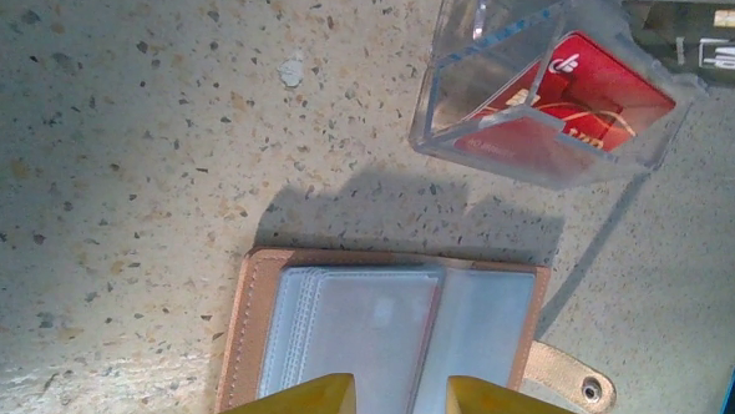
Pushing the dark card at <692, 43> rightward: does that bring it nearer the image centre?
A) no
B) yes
A)
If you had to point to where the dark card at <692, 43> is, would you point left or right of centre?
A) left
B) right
B)
